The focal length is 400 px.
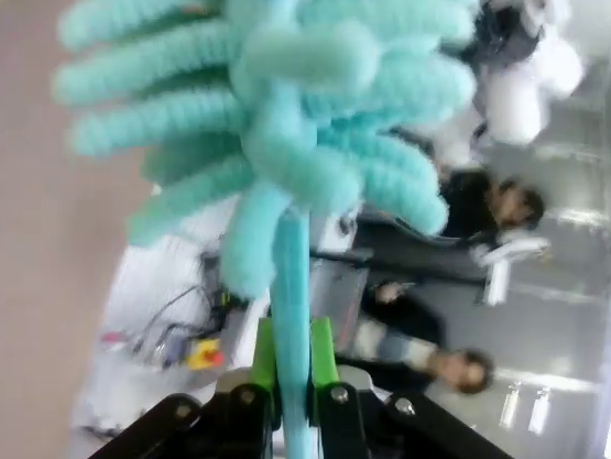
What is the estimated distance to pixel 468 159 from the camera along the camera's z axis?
0.949 metres

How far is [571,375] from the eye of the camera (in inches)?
83.55

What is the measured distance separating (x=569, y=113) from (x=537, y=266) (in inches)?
57.49

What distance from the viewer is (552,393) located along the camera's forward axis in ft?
7.005

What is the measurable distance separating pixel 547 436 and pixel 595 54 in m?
3.318

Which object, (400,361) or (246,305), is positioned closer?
(246,305)

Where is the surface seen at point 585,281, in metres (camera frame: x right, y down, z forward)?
(1.980, 0.347, 2.321)

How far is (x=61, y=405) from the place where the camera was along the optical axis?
1.660 feet

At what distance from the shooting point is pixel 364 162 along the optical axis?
0.088 metres

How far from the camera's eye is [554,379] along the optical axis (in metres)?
2.167

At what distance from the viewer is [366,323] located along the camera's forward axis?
1965 millimetres

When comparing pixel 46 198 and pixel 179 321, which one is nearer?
pixel 46 198

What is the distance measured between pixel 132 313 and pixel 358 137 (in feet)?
2.762

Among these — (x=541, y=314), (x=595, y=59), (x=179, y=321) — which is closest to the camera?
(x=179, y=321)

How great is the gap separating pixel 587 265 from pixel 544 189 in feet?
2.239

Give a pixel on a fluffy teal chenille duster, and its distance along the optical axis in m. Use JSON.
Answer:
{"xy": [277, 113], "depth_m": 0.078}

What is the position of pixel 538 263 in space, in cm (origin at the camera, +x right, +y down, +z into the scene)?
(167.0, 23.2, 251.3)

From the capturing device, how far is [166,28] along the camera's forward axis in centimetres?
7.8
